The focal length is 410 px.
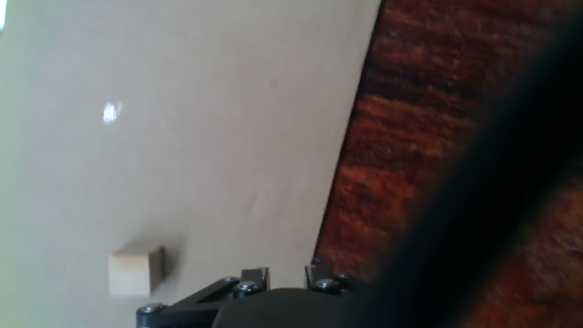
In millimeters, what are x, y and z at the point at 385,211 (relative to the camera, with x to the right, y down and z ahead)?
(76, 43, 339)

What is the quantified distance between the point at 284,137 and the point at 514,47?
0.20 m

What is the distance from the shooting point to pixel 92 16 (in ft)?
1.07

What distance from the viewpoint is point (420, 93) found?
0.34 metres

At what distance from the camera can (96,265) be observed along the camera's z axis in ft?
1.11

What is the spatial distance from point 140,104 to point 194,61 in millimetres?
55

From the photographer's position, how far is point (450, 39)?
1.095ft

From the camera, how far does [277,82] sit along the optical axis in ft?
1.08

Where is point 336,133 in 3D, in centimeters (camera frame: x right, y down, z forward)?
(3.4, -2.2, 33.1)

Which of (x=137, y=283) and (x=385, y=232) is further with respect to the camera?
(x=385, y=232)

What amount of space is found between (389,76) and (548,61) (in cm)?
12.9

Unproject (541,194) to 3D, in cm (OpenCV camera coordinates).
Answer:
(20.1, 2.8, 33.7)

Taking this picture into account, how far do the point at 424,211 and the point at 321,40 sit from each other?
0.16 m

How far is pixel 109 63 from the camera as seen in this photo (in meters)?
0.33

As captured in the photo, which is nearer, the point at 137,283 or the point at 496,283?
the point at 137,283

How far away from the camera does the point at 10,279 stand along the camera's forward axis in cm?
33.9

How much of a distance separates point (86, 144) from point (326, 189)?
0.20 m

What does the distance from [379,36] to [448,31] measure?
0.06m

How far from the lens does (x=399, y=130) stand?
33.7cm

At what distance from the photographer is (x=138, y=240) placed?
1.104 ft

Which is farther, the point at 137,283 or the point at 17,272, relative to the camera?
the point at 17,272
